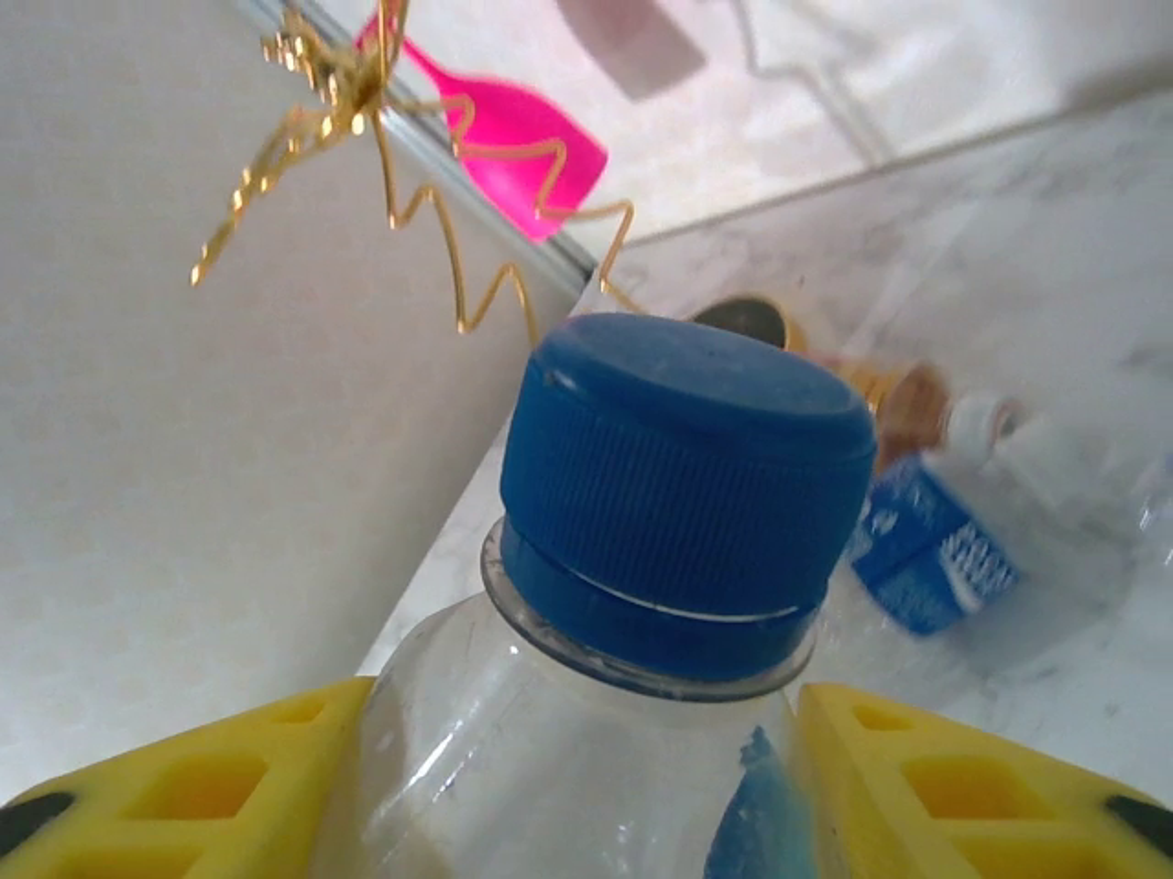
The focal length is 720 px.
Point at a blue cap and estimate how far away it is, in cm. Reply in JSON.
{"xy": [686, 475], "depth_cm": 6.5}
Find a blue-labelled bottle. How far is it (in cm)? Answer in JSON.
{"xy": [580, 722], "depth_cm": 7.1}
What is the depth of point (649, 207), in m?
0.696
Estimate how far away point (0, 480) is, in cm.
58.7
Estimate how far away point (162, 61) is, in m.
0.635
